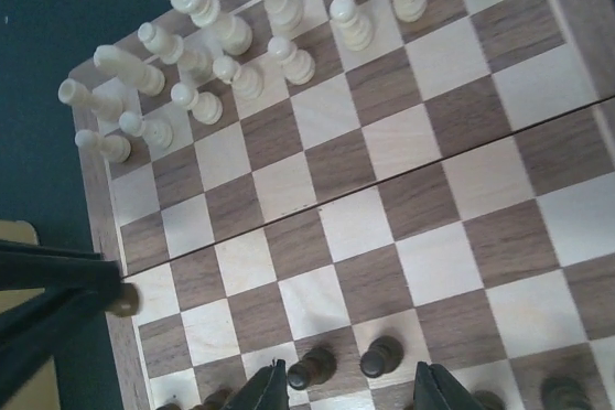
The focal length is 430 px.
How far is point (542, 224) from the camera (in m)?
0.173
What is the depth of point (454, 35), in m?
0.191
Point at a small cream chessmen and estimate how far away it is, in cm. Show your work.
Location: (114, 62)
Edges: (122, 82), (135, 56)
Apparent span = √((135 - 122)² + (82 - 56)²) = 29 px
Real span ≈ 1.5 cm
Distance from the camera = focal length · real span / apparent span = 430 · 1.5 / 29 = 22.2 cm
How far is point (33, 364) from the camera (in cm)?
15.2
